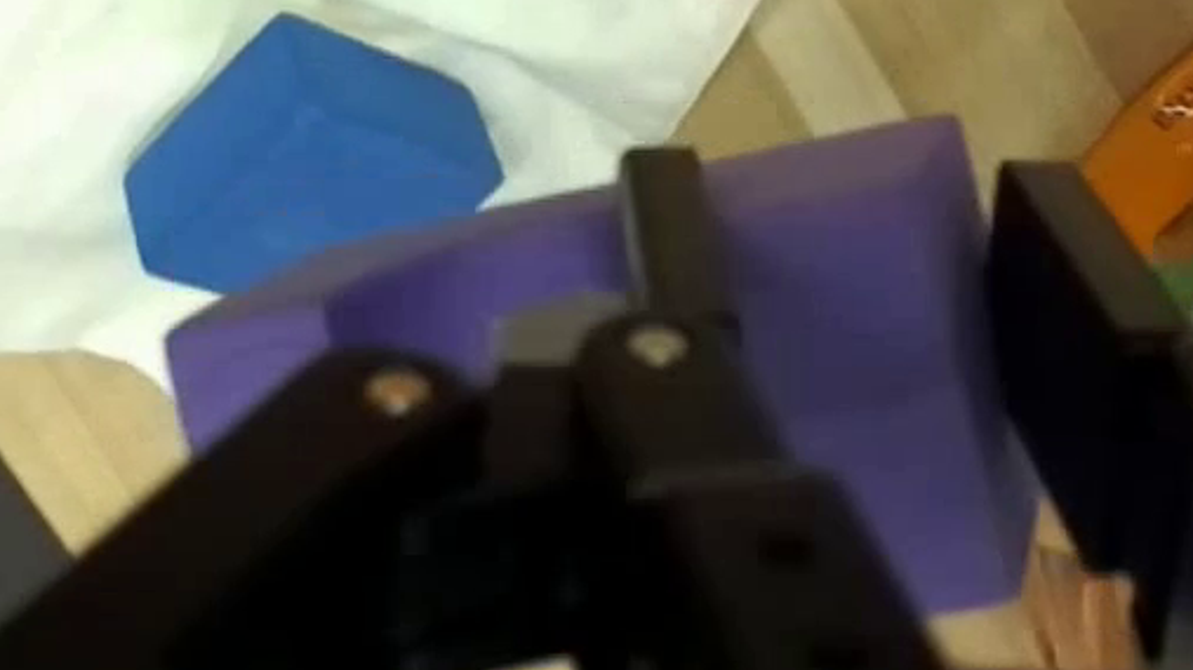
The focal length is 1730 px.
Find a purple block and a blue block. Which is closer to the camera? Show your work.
Purple block: pixel (848, 210), depth ≈ 15.3 cm
Blue block: pixel (325, 151), depth ≈ 46.0 cm
Depths: 15.3 < 46.0
Answer: purple block
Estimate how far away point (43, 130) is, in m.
0.485
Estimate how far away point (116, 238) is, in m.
0.519
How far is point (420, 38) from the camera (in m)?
0.497
